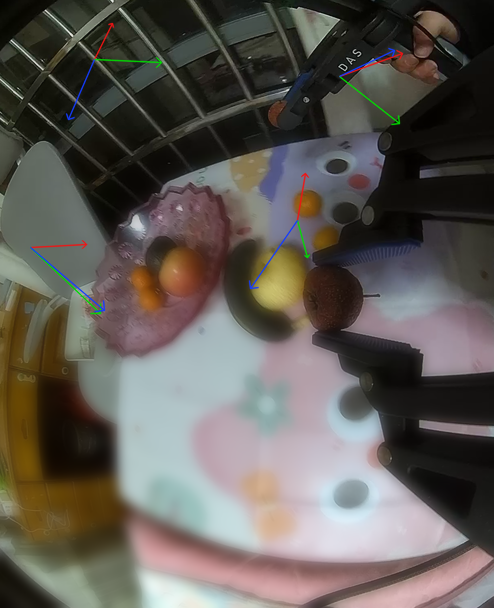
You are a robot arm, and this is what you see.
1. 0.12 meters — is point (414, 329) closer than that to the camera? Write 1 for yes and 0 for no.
0
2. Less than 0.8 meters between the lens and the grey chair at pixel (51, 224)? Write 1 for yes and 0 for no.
1
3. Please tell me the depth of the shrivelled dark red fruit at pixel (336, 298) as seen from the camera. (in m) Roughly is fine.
around 0.11 meters
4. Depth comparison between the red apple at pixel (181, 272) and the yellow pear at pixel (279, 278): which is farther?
the red apple
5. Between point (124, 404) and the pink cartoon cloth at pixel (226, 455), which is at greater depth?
point (124, 404)
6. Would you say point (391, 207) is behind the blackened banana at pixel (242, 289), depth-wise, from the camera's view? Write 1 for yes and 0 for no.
0
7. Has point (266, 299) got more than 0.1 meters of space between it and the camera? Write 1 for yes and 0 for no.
1
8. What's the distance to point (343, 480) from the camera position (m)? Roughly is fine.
around 0.21 meters
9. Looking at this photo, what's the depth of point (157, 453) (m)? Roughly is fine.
around 0.31 meters
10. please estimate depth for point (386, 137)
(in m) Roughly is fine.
around 0.06 meters
